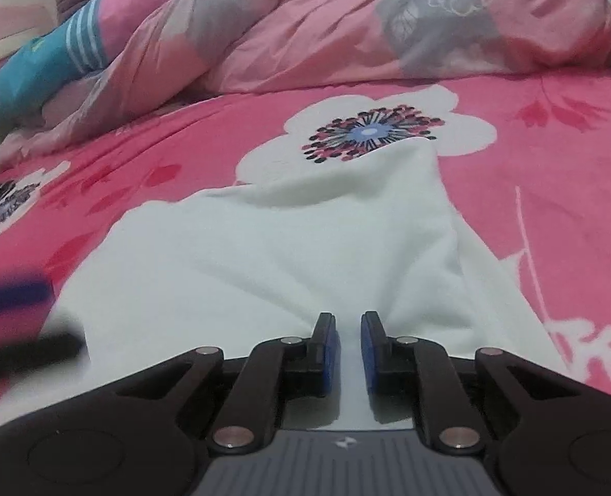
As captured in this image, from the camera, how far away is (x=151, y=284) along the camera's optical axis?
187mm

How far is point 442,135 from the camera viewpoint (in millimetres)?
315

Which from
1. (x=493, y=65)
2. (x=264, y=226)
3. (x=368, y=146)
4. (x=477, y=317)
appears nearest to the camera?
(x=477, y=317)

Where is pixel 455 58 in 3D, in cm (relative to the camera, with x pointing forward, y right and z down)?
(40.2, 18.0, -23.4)

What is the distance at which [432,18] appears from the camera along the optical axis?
0.39 m

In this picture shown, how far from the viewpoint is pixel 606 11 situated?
1.003 ft

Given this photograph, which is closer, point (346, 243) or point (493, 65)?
point (346, 243)

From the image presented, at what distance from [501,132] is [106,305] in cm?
32.6

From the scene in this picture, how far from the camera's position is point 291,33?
0.52 meters

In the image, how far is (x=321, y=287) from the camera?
6.17 inches

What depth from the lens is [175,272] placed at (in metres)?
0.19

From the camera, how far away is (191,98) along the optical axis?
2.137ft

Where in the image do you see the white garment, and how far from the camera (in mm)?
[298,253], 175 mm

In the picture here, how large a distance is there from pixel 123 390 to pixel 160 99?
26.24 inches

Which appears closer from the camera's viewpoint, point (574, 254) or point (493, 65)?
point (574, 254)

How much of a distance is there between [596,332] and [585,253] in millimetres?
55

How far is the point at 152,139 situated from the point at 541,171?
49.1 centimetres

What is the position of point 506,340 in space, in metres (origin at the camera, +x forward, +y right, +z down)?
(0.116, 0.068, 0.033)
